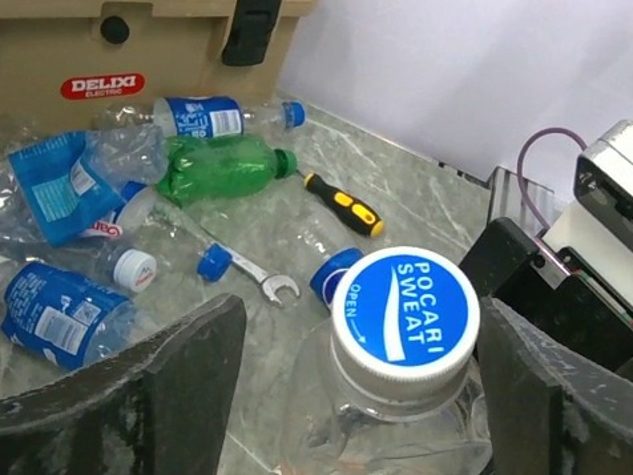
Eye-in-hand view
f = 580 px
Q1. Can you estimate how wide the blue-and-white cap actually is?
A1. 2.8 cm

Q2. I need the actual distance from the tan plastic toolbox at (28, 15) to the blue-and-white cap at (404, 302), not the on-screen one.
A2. 46.2 cm

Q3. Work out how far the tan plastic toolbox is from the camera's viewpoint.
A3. 43.5 cm

